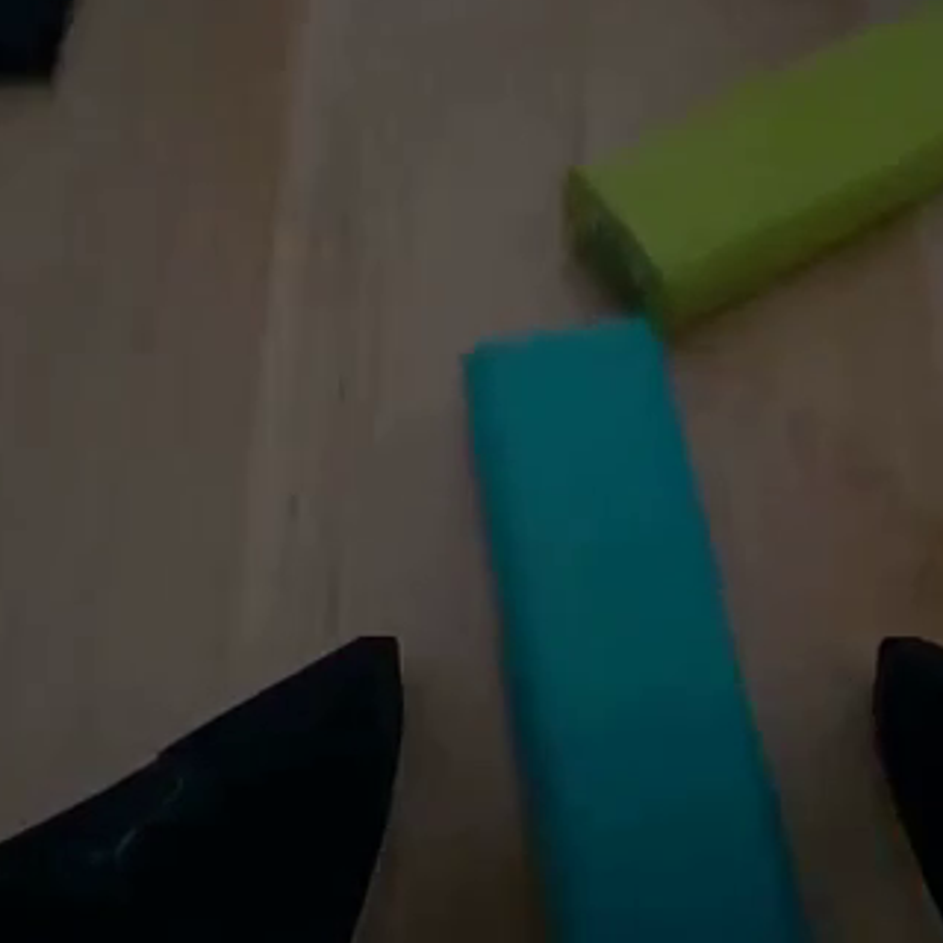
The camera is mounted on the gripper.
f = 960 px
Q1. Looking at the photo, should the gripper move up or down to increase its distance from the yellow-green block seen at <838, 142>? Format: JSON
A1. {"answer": "down"}

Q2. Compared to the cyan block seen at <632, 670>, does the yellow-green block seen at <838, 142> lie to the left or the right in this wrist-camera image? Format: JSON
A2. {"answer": "right"}

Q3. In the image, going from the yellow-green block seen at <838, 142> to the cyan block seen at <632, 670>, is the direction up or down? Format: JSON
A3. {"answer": "down"}

